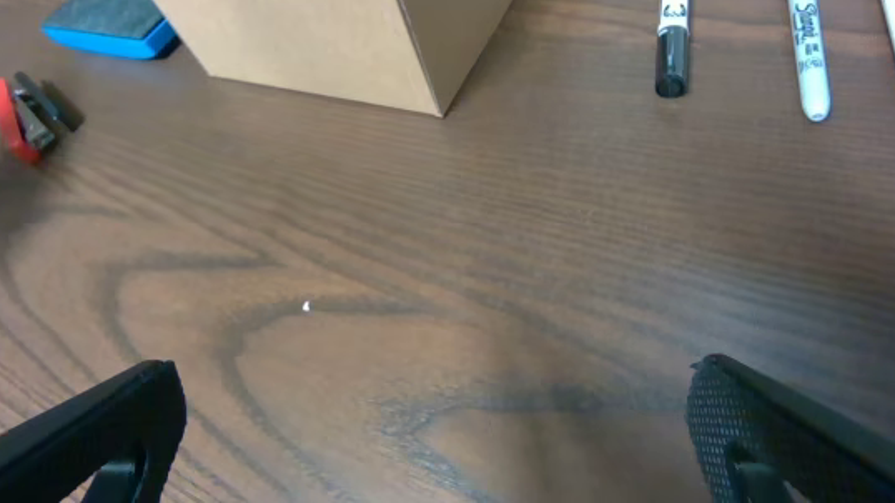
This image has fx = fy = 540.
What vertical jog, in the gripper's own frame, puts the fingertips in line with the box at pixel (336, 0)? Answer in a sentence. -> Move the gripper 5.2 cm up.
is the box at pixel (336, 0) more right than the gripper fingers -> nope
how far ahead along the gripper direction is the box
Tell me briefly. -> 18.9 cm from the fingertips.
